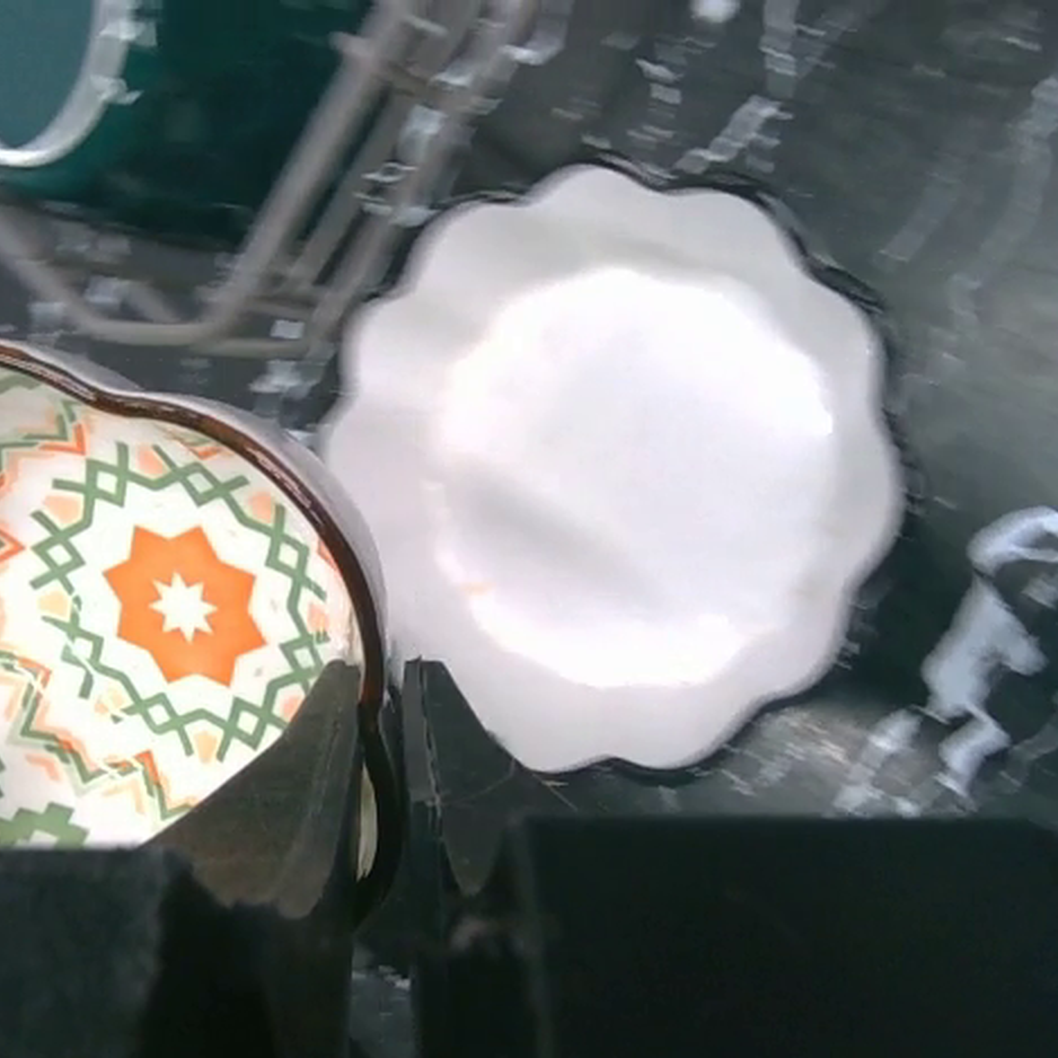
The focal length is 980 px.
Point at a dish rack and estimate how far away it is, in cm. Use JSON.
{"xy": [434, 55], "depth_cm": 27.7}
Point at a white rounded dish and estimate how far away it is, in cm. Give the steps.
Pixel: (612, 456)
Edge pixels: (410, 257), (825, 672)
Size in the image = √((825 - 410)² + (672 - 257)²) = 587 px
True size ≈ 13.5 cm
Depth = focal length · true size / size in the image = 980 · 13.5 / 587 = 22.5 cm
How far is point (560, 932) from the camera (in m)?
0.032
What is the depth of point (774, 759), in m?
0.242
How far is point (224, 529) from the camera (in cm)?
14.7
